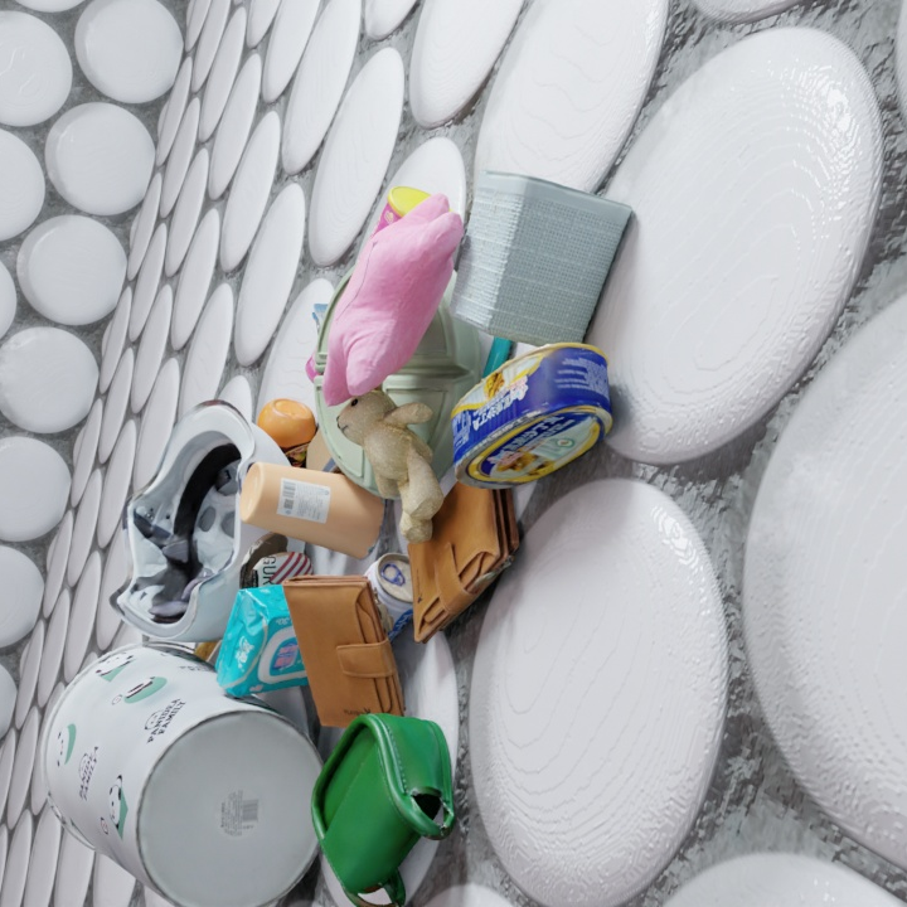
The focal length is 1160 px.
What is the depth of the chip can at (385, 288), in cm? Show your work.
Edges: (445, 197), (330, 406)
Actual span across the line of sight ≈ 23.1 cm
Span in the image = sqrt((445 - 330)^2 + (406 - 197)^2) = 239 px
Distance from the camera = focal length * actual span / span in the image = 1160 * 23.1 / 239 = 112.1 cm
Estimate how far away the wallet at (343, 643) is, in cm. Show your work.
Edges: (306, 577), (347, 727)
Actual span across the line of sight ≈ 12.9 cm
Span in the image = sqrt((347 - 306)^2 + (727 - 577)^2) = 156 px
Distance from the camera = focal length * actual span / span in the image = 1160 * 12.9 / 156 = 95.9 cm
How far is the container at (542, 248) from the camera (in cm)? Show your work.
Edges: (556, 183), (508, 340)
Actual span across the line of sight ≈ 11.9 cm
Span in the image = sqrt((556 - 508)^2 + (340 - 183)^2) = 164 px
Distance from the camera = focal length * actual span / span in the image = 1160 * 11.9 / 164 = 84.2 cm
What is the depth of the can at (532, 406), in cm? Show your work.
Edges: (452, 454), (609, 387)
Actual span across the line of sight ≈ 11.8 cm
Span in the image = sqrt((609 - 452)^2 + (454 - 387)^2) = 171 px
Distance from the camera = focal length * actual span / span in the image = 1160 * 11.8 / 171 = 80.0 cm
